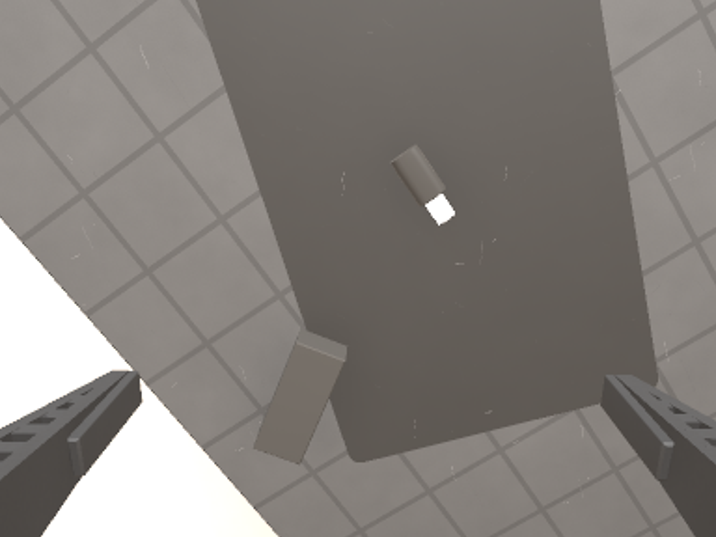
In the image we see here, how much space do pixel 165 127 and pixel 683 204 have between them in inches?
12.14

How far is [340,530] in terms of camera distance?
1.322ft

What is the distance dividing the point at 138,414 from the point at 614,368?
0.677m

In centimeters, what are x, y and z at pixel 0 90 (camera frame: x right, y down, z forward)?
(-20.0, -10.0, 33.1)

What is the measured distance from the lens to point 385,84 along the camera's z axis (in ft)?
1.062

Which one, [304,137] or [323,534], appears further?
[323,534]

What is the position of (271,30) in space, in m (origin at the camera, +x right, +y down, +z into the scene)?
(-0.047, -0.130, 0.318)

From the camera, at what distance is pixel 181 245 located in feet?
1.153

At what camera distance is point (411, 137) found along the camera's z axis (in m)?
0.331

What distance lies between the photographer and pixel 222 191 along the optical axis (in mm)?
342

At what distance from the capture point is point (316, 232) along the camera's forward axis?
0.347 metres

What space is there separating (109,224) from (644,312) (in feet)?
1.097

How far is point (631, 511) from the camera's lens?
15.50 inches

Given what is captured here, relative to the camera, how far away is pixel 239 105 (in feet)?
1.079

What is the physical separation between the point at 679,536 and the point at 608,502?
0.201 feet
